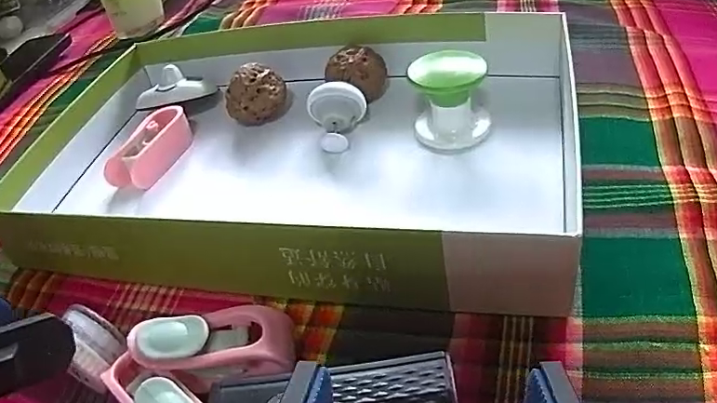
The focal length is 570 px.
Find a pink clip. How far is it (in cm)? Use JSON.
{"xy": [161, 137], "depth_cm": 24.5}
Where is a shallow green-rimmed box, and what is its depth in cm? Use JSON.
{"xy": [259, 237], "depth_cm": 16.7}
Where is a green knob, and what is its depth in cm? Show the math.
Pixel: (445, 78)
Edge pixels: (407, 78), (484, 78)
Apparent size = 484 - 407 = 77 px
Actual size ~ 3.1 cm
Distance from the camera = focal length * actual size / apparent size = 570 * 3.1 / 77 = 22.9 cm
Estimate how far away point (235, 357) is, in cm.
15.1
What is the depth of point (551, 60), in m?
0.261
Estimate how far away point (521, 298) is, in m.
0.167
